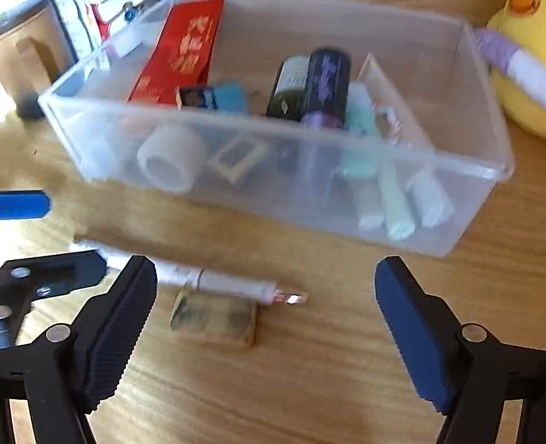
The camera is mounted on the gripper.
What's the spatial distance between point <1, 144> and point <364, 402>? Use m.
Around 0.392 metres.
Let me know the depth of point <110, 192>. Use m.
I'd estimate 0.230 metres.
From this vantage point, how far off is point <364, 402>? Use m.
Around 0.142 metres.
